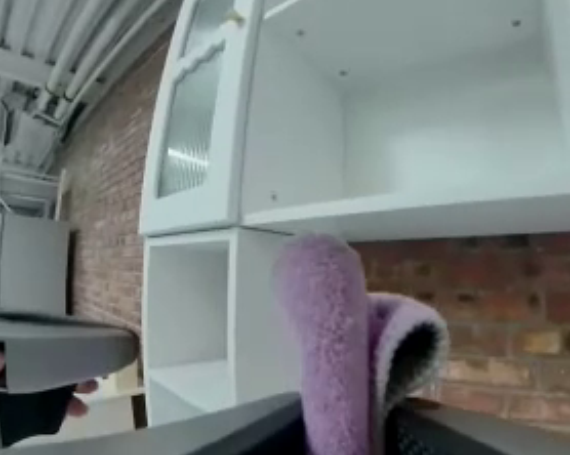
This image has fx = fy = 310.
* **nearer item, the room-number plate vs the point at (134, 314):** Room-number plate not visible.
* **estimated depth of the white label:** Not in this picture.
* **Euclidean distance the cloth at pixel (331, 439) to the point at (404, 70):** 0.606 metres.
